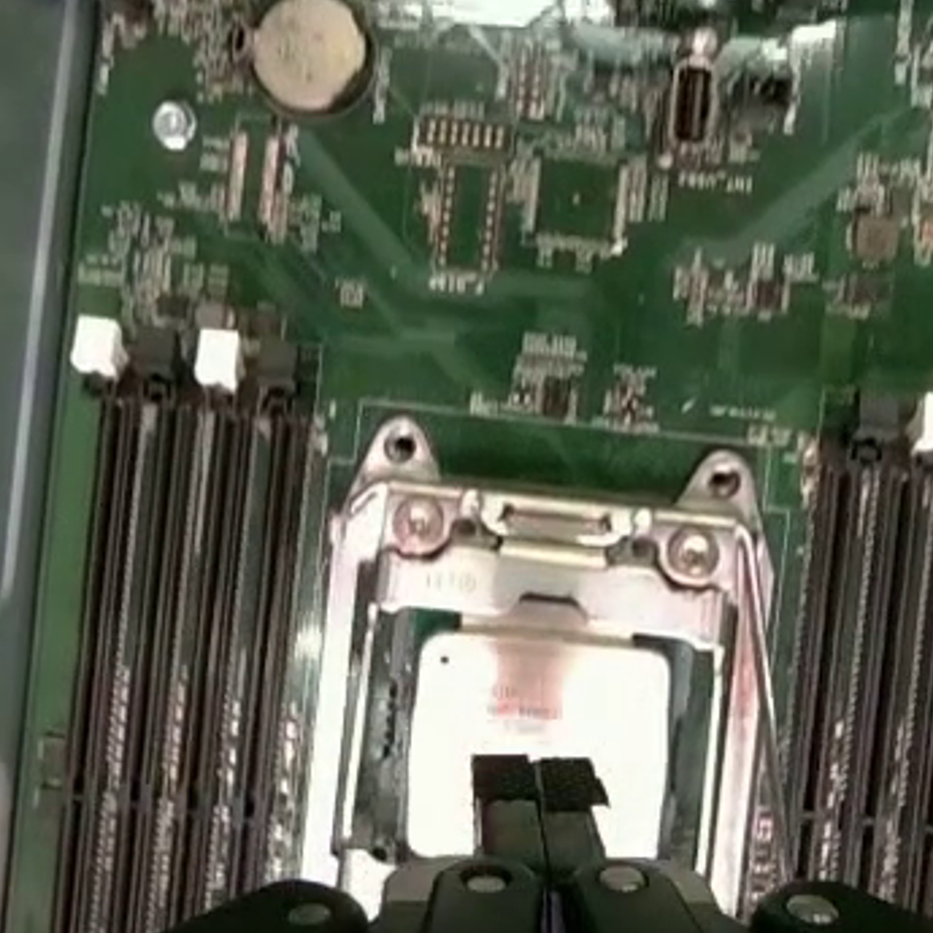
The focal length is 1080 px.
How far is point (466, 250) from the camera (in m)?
0.187
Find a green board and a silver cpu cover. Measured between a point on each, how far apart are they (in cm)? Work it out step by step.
Green board: pixel (590, 304), depth ≈ 18.6 cm
Silver cpu cover: pixel (504, 620), depth ≈ 18.0 cm
Difference across the image ≈ 5.5 cm
Depth difference = 18.6 - 18.0 = 0.6 cm
Total distance = sqrt(difference across the image^2 + depth difference^2) = sqrt(5.5^2 + 0.6^2) = 5.5 cm
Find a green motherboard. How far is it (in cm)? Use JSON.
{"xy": [444, 182], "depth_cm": 18.7}
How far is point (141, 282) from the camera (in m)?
0.191
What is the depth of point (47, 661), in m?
0.189
